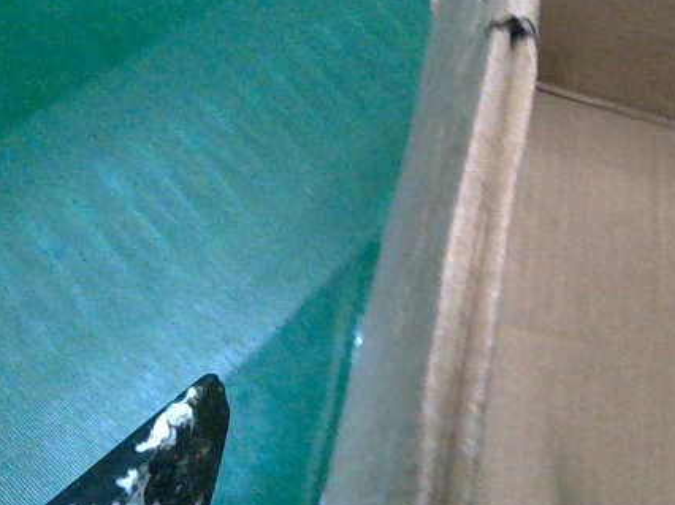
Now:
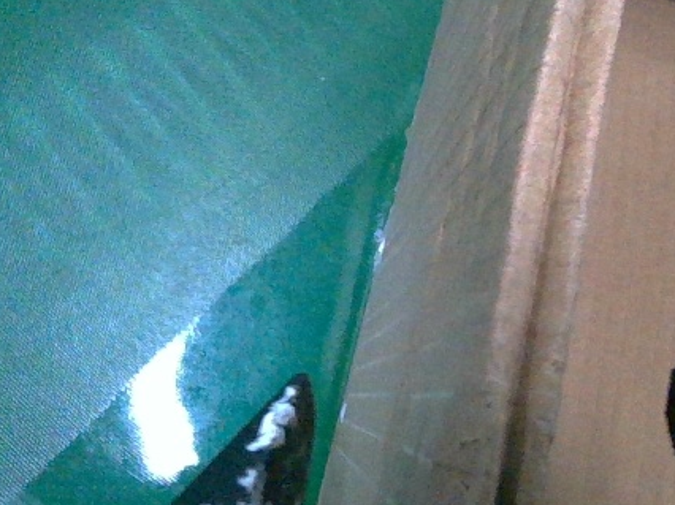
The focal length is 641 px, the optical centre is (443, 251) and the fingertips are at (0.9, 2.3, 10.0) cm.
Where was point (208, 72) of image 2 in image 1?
[204, 187]
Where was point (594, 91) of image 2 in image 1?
[505, 189]
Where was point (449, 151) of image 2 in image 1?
[408, 246]
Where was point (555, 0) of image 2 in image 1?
[474, 125]
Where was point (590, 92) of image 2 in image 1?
[502, 191]
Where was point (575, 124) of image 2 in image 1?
[492, 216]
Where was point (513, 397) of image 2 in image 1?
[443, 429]
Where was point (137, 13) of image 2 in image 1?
[140, 136]
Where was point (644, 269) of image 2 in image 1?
[612, 357]
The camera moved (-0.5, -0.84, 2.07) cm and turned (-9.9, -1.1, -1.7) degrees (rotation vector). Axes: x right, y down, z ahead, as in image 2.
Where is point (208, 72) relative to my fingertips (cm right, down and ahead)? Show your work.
Match in image 1: (204, 187)
Lens distortion: small
With the camera's turn undone = (204, 187) rotated by (9.9, 1.1, 1.7) degrees = (214, 66)
Disparity in x = 214 - 208 = 6 px, too small to triangulate
Estimated depth ≈ 27.8 cm
Right of the camera = (x - centre x) × depth / focal length = (208 - 443) × 27.8 / 641 = -10.2 cm
Down from the camera = (y - centre y) × depth / focal length = (72 - 251) × 27.8 / 641 = -7.8 cm
From the fingertips = (right, down, depth) - fingertips = (-10.2, -7.8, 27.8) - (0.9, 2.3, 10.0) = (-11.1, -10.1, 17.8) cm
Between the fingers? no
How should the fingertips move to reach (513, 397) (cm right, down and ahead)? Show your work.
Match in image 1: (443, 429)
Lens distortion: small
With the camera's turn undone = (443, 429) rotated by (9.9, 1.1, 1.7) degrees = (452, 314)
Disparity in y = 314 - 397 = -83 px
Pixels from centre = 314 - 251 = 63 px
Depth = (focal length × move down - pixels from centre × move ahead) / disparity = (641 × (-0.84) - 63 × 2.07) / (-83) = (-538.44 - 130.41) / (-83) = -668.85 / (-83) = 8.1 cm
Right of the camera = (x - centre x) × depth / focal length = (513 - 443) × 8.1 / 641 = 0.9 cm
Down from the camera = (y - centre y) × depth / focal length = (397 - 251) × 8.1 / 641 = 1.8 cm
From the fingertips = (right, down, depth) - fingertips = (0.9, 1.8, 8.1) - (0.9, 2.3, 10.0) = (0.0, -0.5, -1.9) cm
Between the fingers? maybe
